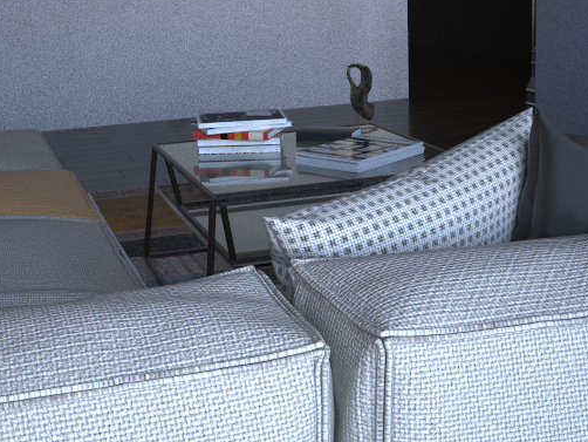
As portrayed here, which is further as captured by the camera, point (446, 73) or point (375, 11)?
point (446, 73)

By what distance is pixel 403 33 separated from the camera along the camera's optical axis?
655 cm

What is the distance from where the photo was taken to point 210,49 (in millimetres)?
6172

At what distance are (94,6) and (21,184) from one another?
3.31 metres

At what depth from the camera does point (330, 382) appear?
1049 mm

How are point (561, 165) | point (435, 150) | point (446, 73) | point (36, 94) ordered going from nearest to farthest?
point (561, 165)
point (435, 150)
point (36, 94)
point (446, 73)

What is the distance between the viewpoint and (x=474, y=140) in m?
1.48

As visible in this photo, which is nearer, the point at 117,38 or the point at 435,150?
the point at 435,150

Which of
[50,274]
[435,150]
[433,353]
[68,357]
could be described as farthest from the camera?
[435,150]

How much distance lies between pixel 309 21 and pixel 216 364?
5.53 m

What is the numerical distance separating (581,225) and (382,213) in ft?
0.92

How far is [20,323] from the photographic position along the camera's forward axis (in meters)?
1.02

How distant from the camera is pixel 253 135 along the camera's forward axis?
3.04 meters

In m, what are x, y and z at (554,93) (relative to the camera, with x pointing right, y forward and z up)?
(1.08, 4.37, 0.53)

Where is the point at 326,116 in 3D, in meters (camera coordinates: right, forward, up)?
(0.19, 6.10, 0.61)

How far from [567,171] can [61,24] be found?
16.0 feet

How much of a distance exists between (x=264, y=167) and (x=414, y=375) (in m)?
1.90

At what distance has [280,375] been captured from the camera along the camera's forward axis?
99 cm

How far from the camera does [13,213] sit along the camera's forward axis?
2.53 metres

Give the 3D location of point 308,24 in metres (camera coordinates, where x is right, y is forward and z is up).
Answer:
(0.09, 6.33, 1.21)

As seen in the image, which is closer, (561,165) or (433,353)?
(433,353)

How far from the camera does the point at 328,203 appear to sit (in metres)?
1.33

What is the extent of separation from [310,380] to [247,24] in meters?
5.38
